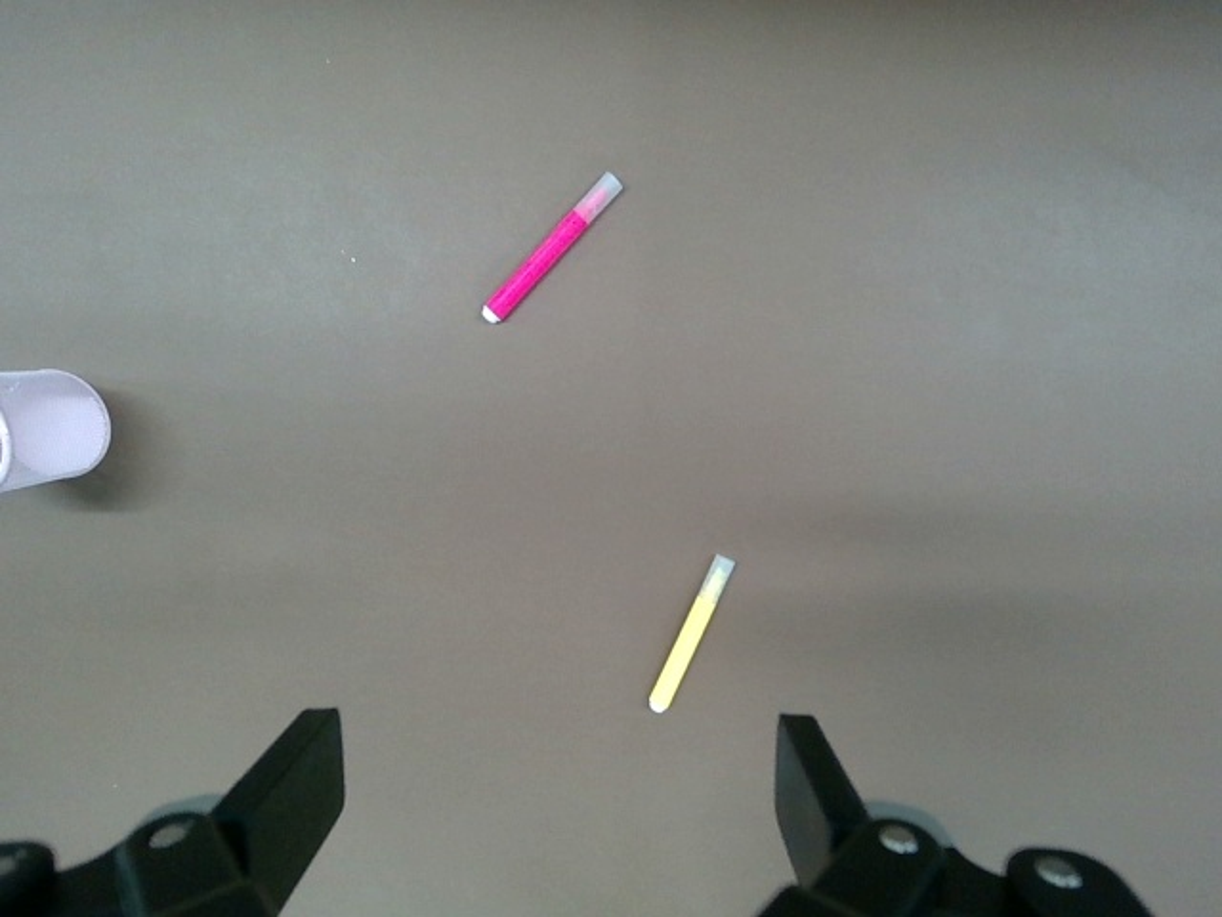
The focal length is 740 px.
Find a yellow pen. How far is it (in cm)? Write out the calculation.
Location: (688, 633)
Edge pixels: (653, 712), (727, 557)
Apparent size = √((727 - 653)² + (712 - 557)²) = 172 px
True size ≈ 13.4 cm
Depth = focal length · true size / apparent size = 740 · 13.4 / 172 = 57.7 cm
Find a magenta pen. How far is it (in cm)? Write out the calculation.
Location: (550, 251)
Edge pixels: (486, 320), (617, 179)
Apparent size = √((617 - 486)² + (320 - 179)²) = 192 px
True size ≈ 13.6 cm
Depth = focal length · true size / apparent size = 740 · 13.6 / 192 = 52.4 cm
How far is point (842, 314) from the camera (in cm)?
53.7
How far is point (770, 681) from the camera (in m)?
0.58
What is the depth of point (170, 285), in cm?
54.0
